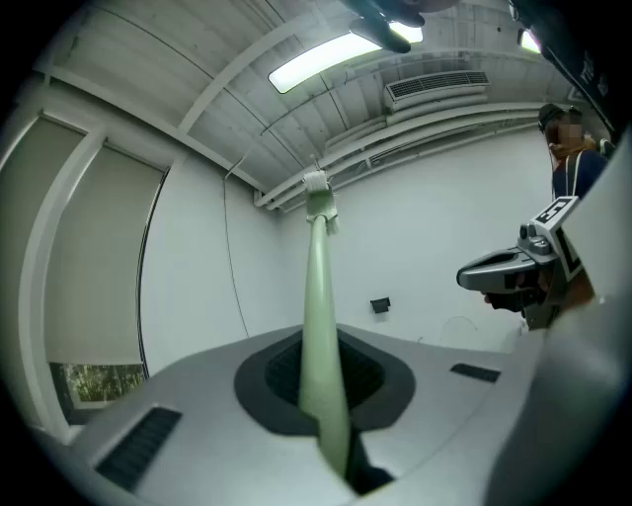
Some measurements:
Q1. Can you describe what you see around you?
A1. I see a room with pale walls, a beamed ceiling with pipes and an air vent, and tall windows with blinds on the left. A pale green pole-like object rises in the middle, in front of a grey surface with a dark recess. On the right, a person is holding a grey gripper device.

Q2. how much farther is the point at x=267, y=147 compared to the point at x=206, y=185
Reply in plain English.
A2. It's 0.19 meters deeper.

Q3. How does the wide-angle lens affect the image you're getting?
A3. Curved fisheye distortion with dark corners

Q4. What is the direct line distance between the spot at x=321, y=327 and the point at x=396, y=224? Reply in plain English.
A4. Approximately 1.63 meters.

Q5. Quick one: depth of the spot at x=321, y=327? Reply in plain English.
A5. 0.09 meters.

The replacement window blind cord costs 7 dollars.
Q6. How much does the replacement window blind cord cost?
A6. It costs 7 dollars.

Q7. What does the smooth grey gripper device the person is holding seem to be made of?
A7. It seems to be made mostly of plastic.

